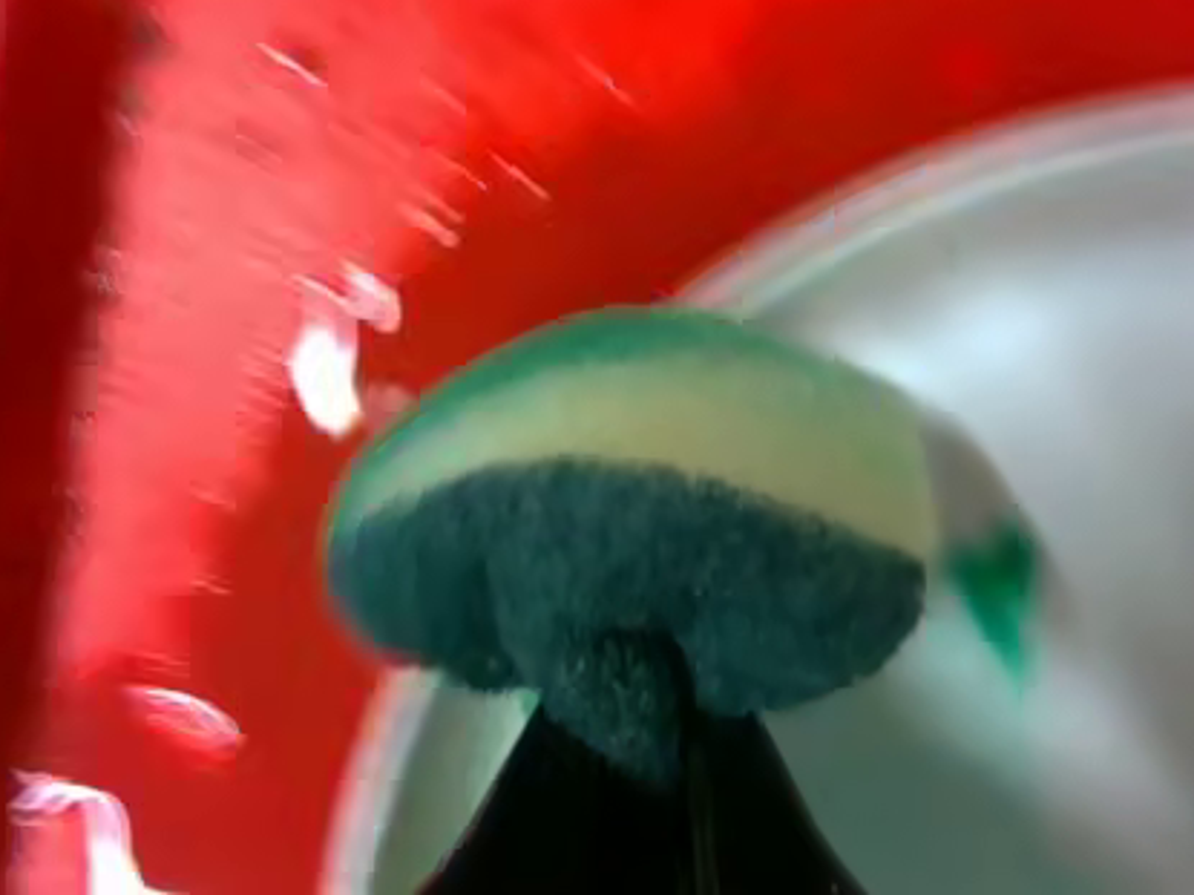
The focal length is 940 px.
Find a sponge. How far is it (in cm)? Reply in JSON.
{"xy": [645, 493], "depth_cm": 7.6}
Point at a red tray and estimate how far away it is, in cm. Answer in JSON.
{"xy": [378, 105], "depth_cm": 10.8}
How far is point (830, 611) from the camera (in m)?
0.080
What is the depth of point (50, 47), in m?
0.109
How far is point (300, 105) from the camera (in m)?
0.108
